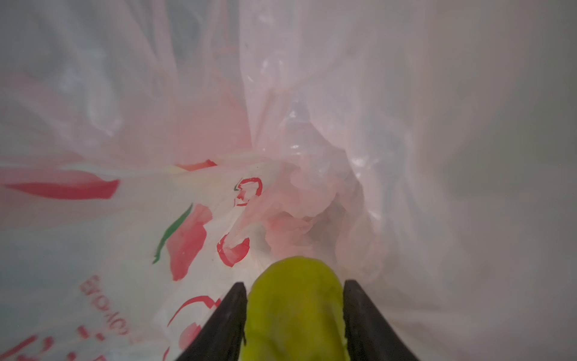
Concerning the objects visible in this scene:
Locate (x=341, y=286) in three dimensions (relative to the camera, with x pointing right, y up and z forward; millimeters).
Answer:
(23, -45, 91)

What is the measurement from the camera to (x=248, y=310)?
0.280ft

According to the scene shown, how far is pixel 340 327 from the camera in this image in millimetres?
84

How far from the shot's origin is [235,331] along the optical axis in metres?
0.08

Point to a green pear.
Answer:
[293, 312]

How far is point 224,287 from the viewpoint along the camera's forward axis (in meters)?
0.19

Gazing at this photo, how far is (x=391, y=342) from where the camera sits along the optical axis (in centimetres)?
6.1

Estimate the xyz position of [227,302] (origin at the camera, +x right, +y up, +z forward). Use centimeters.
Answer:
(-2.4, -4.4, 7.8)

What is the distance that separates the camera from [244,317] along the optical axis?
0.09 m

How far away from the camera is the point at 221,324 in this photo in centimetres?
6.8

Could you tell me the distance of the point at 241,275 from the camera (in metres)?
0.18
